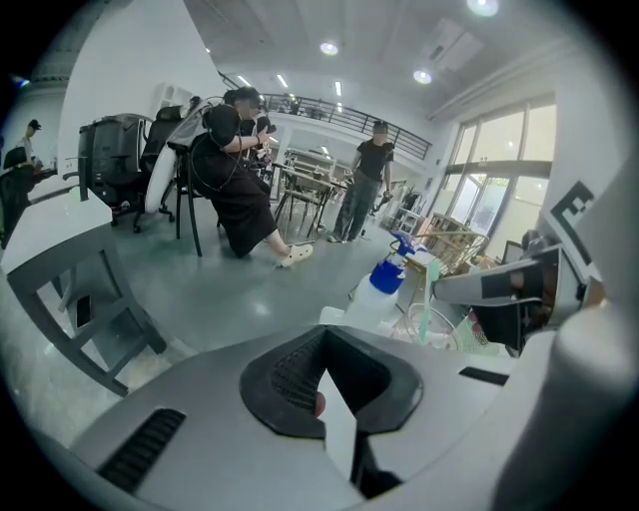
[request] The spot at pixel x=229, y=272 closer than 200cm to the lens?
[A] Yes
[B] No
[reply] [A] Yes
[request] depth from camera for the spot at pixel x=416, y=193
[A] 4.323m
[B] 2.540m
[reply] [A] 4.323m
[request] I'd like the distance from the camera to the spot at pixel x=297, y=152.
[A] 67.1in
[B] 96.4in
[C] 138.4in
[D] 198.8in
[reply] [D] 198.8in
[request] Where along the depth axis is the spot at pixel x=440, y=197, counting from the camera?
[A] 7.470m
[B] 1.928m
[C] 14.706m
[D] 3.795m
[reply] [D] 3.795m
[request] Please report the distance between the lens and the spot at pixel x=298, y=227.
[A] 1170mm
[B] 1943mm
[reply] [B] 1943mm
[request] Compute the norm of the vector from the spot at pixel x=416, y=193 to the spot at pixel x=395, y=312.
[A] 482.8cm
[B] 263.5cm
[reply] [A] 482.8cm
